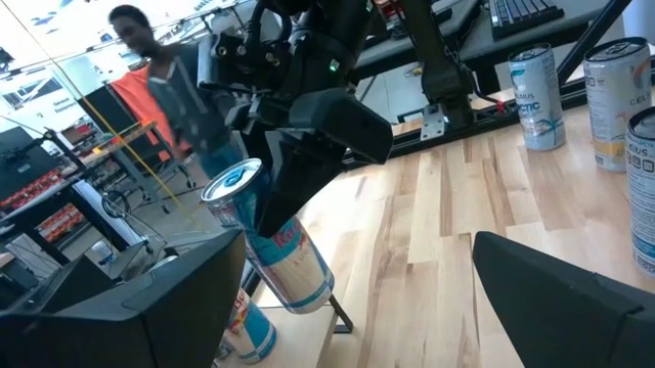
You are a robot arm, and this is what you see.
### Robot: what's my move to the white can at pixel 638,136 in my own frame, on all axes?
right by 22.2 cm; up by 0.7 cm; forward by 15.0 cm

### What forward advance puts the fingertips level with the blue-and-white can at pixel 285,259?
about 12.6 cm

### Sideways, where's the blue-and-white can at pixel 285,259 compared to the fingertips?
left by 4.6 cm

